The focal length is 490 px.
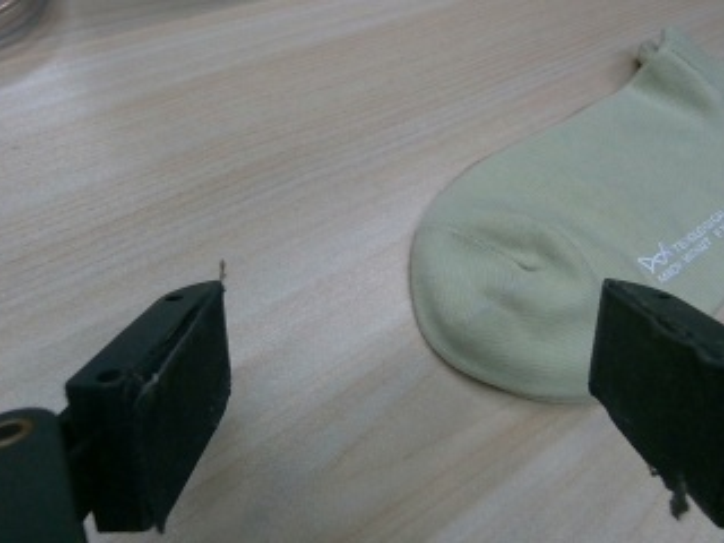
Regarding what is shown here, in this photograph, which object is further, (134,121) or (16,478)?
(134,121)

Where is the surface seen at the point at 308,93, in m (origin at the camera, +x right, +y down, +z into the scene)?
(-0.017, -0.058, 0.162)

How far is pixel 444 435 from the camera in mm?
118

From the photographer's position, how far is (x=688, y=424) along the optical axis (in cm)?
6.4

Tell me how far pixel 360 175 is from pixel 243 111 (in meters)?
0.042

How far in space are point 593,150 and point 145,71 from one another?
15.3 cm

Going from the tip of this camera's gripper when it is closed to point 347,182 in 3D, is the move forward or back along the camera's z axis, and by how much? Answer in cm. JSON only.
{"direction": "forward", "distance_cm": 3.5}

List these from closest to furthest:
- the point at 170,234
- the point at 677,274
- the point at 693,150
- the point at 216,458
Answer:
the point at 216,458 < the point at 170,234 < the point at 677,274 < the point at 693,150

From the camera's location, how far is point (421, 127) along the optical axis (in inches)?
6.44

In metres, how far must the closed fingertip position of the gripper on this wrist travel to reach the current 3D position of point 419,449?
0.034

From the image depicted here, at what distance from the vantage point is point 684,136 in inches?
7.32

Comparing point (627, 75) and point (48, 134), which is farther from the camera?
point (627, 75)

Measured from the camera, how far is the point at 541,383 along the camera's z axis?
0.128 meters

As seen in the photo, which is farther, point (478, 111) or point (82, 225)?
point (478, 111)

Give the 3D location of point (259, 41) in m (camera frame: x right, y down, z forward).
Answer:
(-0.035, -0.079, 0.169)

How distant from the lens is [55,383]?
0.356ft

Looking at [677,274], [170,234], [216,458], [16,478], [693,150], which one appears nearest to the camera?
[16,478]

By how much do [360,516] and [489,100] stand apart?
0.465ft

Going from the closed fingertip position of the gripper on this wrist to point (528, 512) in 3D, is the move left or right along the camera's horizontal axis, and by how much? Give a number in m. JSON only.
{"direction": "right", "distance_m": 0.026}

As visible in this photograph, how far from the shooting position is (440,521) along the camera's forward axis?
10.9 centimetres

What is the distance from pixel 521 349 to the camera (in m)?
0.131

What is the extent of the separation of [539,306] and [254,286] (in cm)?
7.9

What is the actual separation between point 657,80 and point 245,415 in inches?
7.92

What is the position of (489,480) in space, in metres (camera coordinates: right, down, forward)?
(0.030, 0.049, 0.115)

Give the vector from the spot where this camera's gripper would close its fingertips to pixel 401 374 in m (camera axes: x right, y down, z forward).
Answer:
(-0.002, 0.018, 0.010)

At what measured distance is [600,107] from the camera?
0.607 ft
